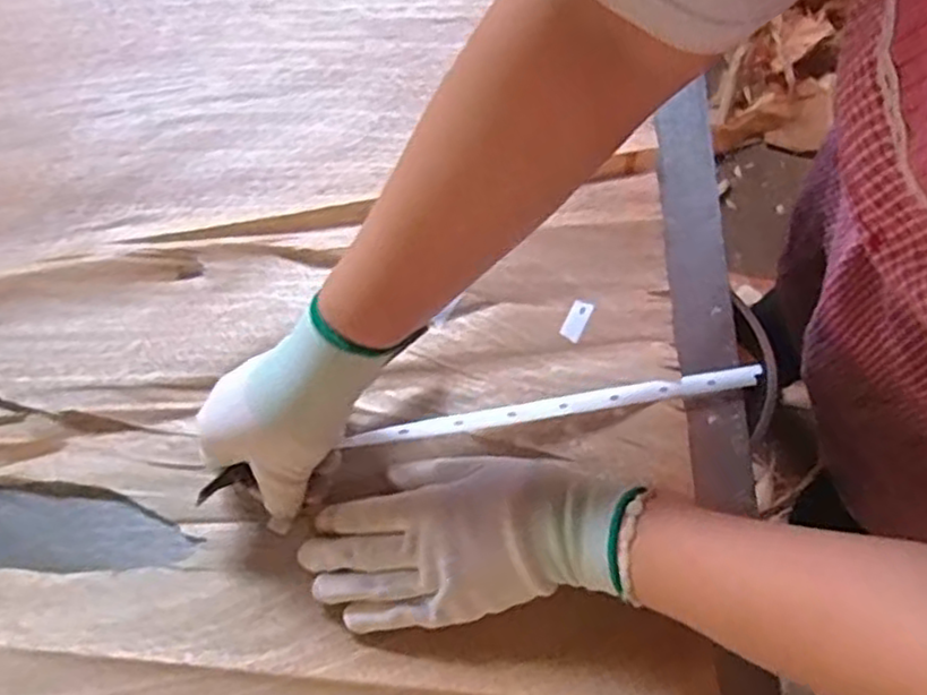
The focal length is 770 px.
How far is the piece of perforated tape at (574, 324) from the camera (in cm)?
50.7
